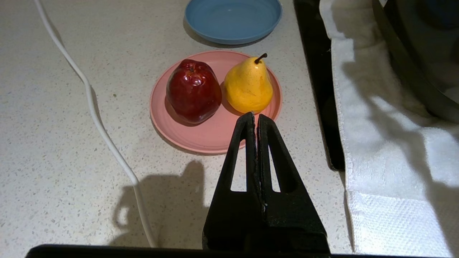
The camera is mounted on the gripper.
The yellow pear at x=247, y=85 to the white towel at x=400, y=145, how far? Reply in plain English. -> They're about 0.229 m apart.
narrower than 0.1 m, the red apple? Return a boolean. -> true
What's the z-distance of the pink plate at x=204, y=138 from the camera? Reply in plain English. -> I'd estimate 0.342 m.
